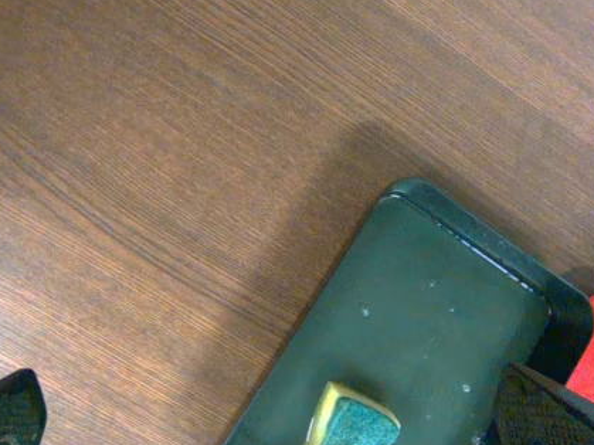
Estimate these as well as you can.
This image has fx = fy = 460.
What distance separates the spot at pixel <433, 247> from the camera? around 36.1 centimetres
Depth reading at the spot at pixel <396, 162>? around 36.4 centimetres
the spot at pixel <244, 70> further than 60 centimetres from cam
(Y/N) N
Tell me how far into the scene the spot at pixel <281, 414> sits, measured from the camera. around 33.3 centimetres
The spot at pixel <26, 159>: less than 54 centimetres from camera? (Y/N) Y
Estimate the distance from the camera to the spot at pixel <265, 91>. around 34.8 centimetres
